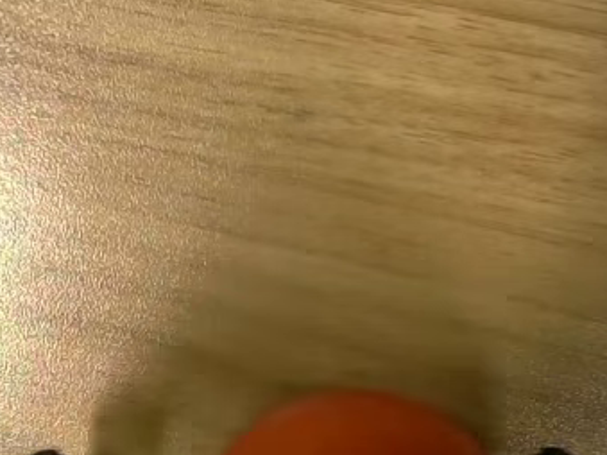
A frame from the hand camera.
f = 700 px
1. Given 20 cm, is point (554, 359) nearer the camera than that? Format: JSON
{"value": true}
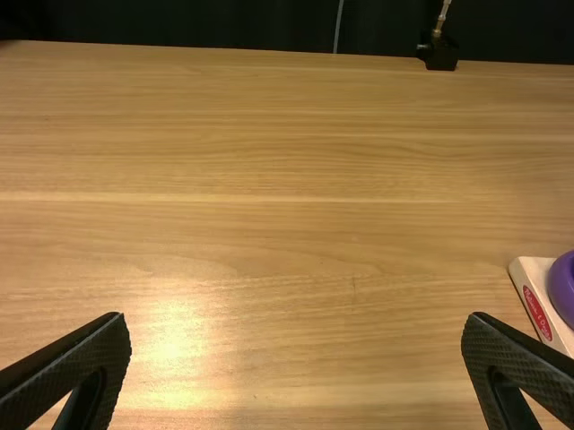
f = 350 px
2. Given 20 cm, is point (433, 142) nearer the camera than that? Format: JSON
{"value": false}
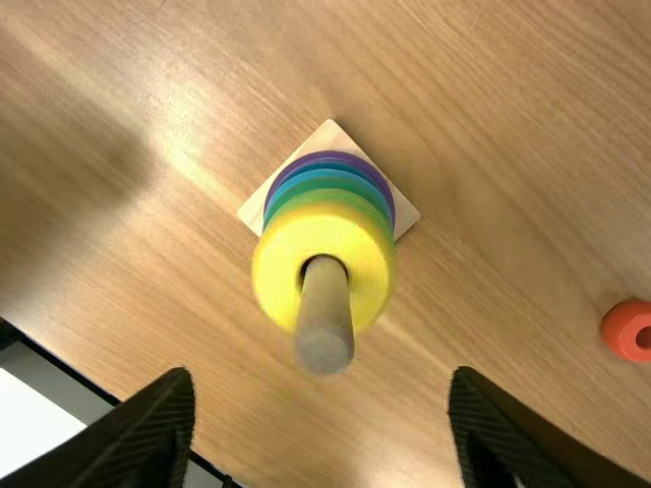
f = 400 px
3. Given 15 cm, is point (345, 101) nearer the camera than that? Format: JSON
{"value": false}
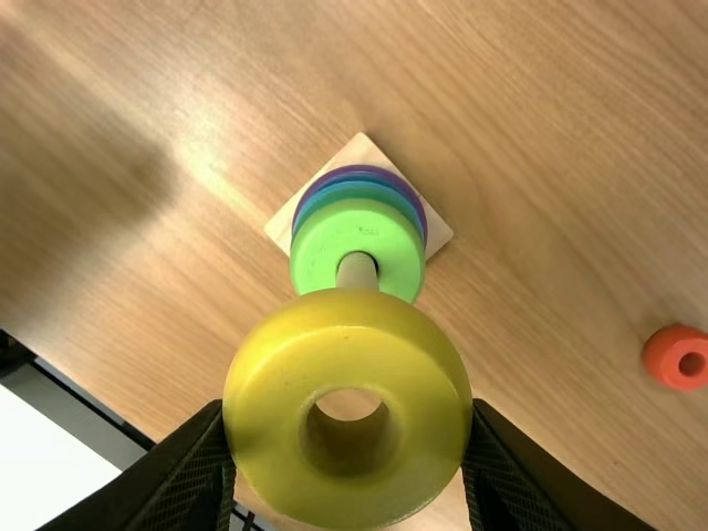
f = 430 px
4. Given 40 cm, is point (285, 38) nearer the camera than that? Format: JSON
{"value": true}
